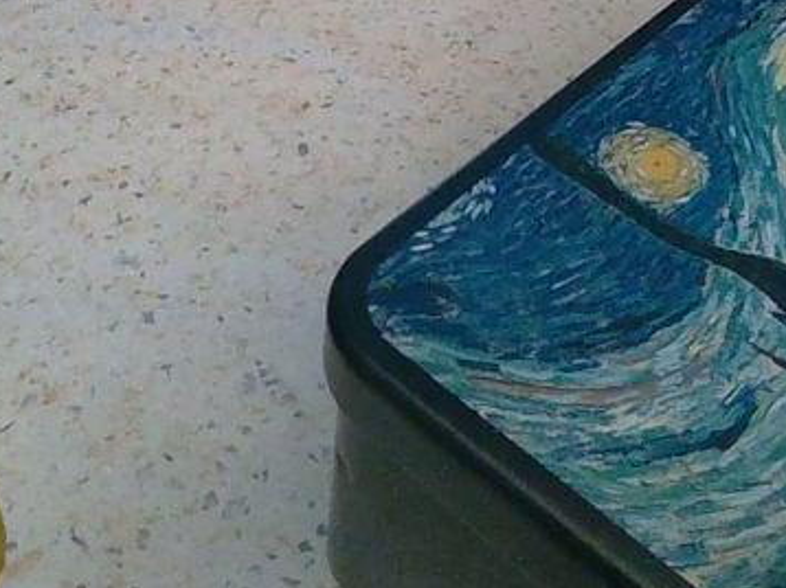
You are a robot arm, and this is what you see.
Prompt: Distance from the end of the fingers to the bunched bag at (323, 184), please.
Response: I don't see any bunched bag in this image.

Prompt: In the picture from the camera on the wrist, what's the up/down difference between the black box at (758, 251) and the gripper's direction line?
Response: up 6mm

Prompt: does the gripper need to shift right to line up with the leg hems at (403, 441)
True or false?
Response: I can't spot any leg hems.

